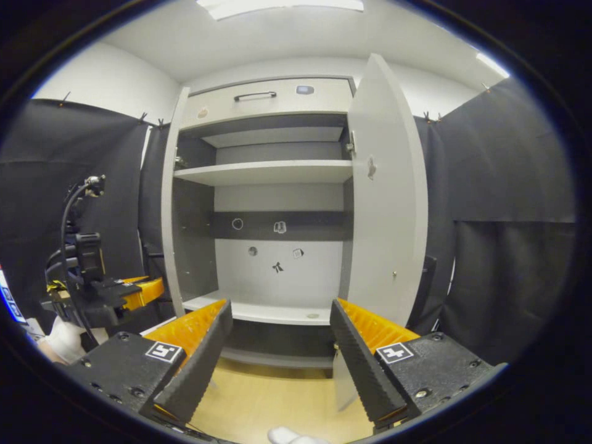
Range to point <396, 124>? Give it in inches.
~7.2 inches.
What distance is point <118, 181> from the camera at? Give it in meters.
~0.725 meters.
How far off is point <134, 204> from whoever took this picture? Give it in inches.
~31.3 inches.
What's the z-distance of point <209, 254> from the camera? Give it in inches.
~28.4 inches.
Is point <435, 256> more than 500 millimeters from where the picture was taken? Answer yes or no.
Yes.
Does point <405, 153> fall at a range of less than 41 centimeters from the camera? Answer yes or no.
Yes.
